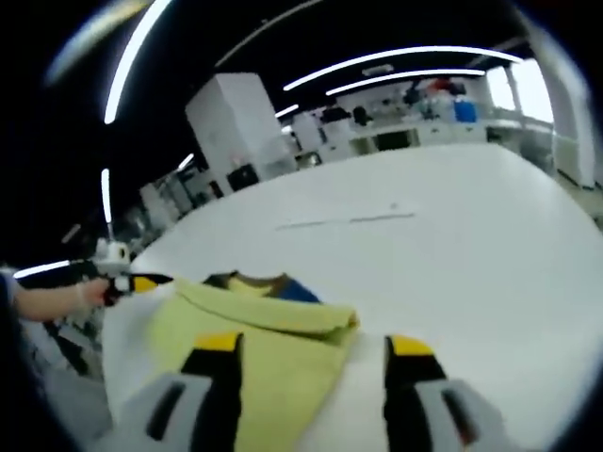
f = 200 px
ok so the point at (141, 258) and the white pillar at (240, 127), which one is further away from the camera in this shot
the white pillar at (240, 127)

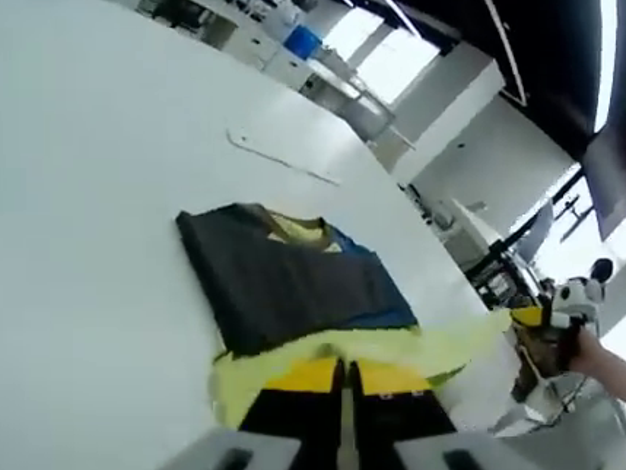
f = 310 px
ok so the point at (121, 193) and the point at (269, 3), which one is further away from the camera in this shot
the point at (269, 3)

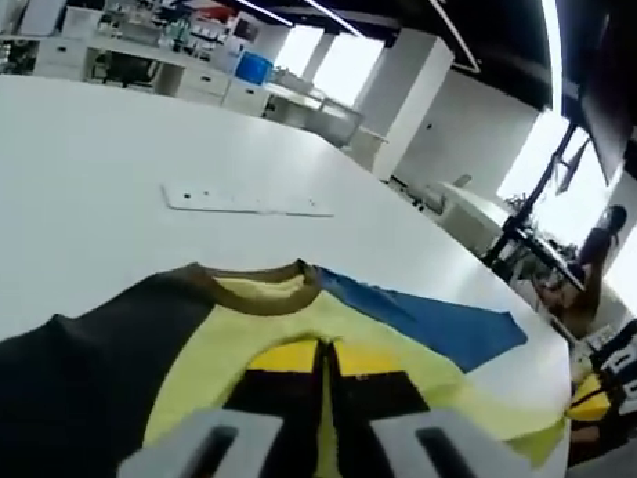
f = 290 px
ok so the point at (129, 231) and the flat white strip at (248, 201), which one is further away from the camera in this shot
the flat white strip at (248, 201)

